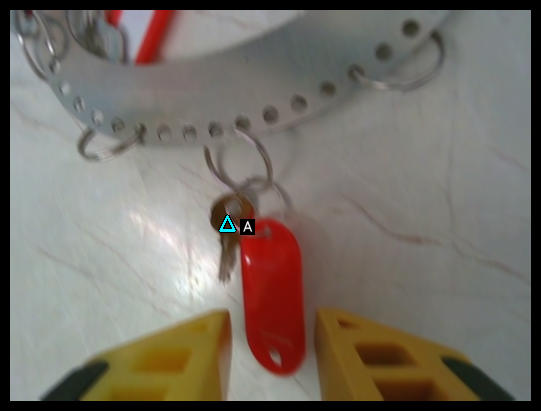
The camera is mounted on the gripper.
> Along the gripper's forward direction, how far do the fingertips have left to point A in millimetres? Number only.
20
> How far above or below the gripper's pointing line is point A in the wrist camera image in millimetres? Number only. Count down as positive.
-23
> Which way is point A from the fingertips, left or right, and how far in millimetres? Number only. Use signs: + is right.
-14
